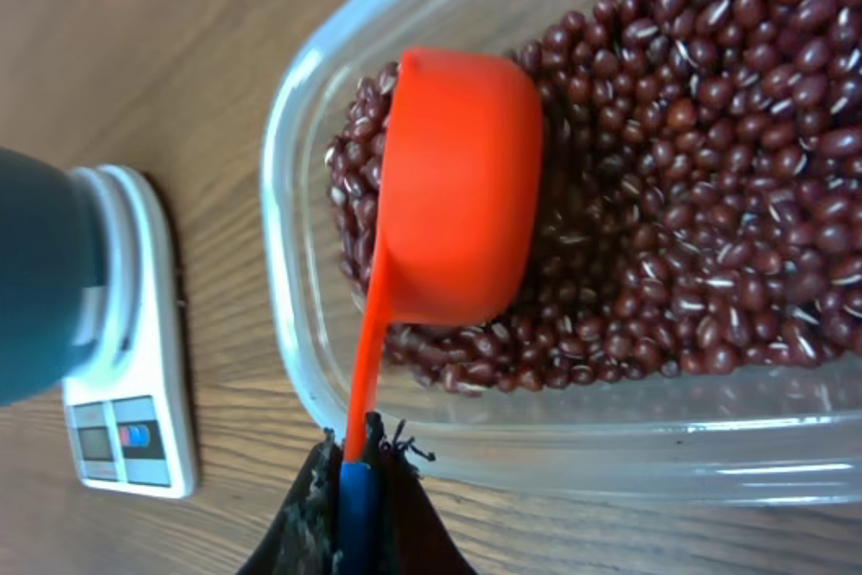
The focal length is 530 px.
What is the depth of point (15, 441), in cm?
56.2
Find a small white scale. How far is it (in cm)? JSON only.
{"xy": [128, 418], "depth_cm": 33.5}
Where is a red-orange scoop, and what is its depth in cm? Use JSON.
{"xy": [466, 126], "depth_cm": 9.9}
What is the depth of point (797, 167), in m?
0.11
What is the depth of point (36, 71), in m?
0.55
